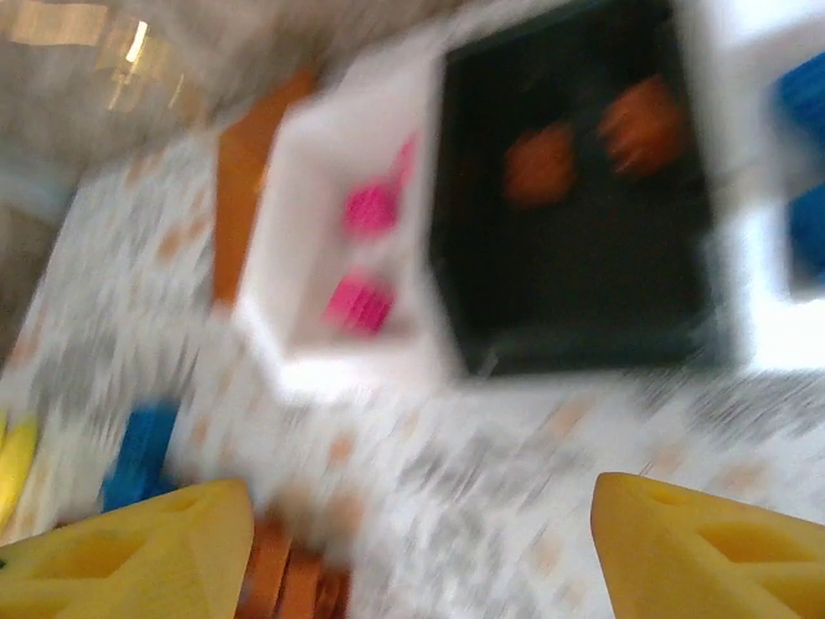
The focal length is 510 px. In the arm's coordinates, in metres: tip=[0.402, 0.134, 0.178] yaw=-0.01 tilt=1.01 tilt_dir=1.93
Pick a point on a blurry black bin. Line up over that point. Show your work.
Blurry black bin: at (575, 277)
Spot straight below the gripper: (607, 536)
Gap right in the image ≈ 0.008 m (as if seen from straight overhead; perspective puts the point's pixel left of the landing spot)
Gap up in the image ≈ 0.126 m
Image right, in the arm's axes = (cos(yaw), sin(yaw)) = (cos(-0.01), sin(-0.01)) = (1.000, -0.010)
Image up, in the arm's axes = (-sin(yaw), cos(yaw)) = (0.010, 1.000)
Move = gap right * image right + gap up * image up = 0.008 * (1.000, -0.010) + 0.126 * (0.010, 1.000) = (0.009, 0.126) m
Target = tip + move = (0.402, 0.134) + (0.009, 0.126) = (0.411, 0.260) m
Distance to move = sqrt(0.009^2 + 0.126^2) = 0.126 m
Already lined up (within 0.02 m)? 0.126 >= 0.02, so no
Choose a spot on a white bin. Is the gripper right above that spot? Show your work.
White bin: at (338, 369)
Spot straight below the gripper: (607, 536)
Gap right in the image ≈ -0.120 m
Gap up in the image ≈ 0.089 m
Image right, in the arm's axes = (cos(yaw), sin(yaw)) = (cos(-0.01), sin(-0.01)) = (1.000, -0.010)
Image up, in the arm's axes = (-sin(yaw), cos(yaw)) = (0.010, 1.000)
Move = gap right * image right + gap up * image up = -0.120 * (1.000, -0.010) + 0.089 * (0.010, 1.000) = (-0.119, 0.090) m
Target = tip + move = (0.402, 0.134) + (-0.119, 0.090) = (0.283, 0.224) m
Distance to move = sqrt((-0.119)^2 + 0.090^2) = 0.149 m
Lined up (within 0.02 m)? 0.149 >= 0.02, so no
